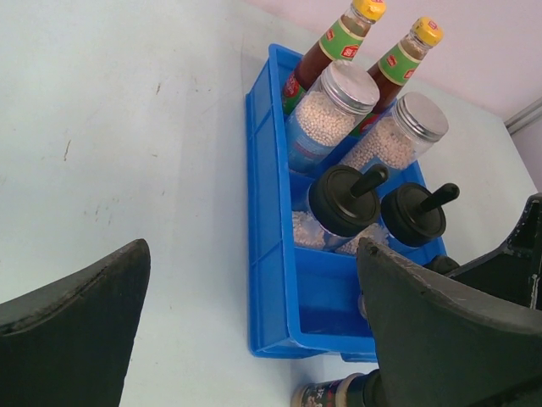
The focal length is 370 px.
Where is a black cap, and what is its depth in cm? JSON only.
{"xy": [343, 198], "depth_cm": 31.2}
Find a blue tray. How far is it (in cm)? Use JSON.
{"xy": [308, 322], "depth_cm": 36.5}
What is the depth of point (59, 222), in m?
0.314
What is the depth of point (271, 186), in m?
0.357
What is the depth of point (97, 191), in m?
0.342
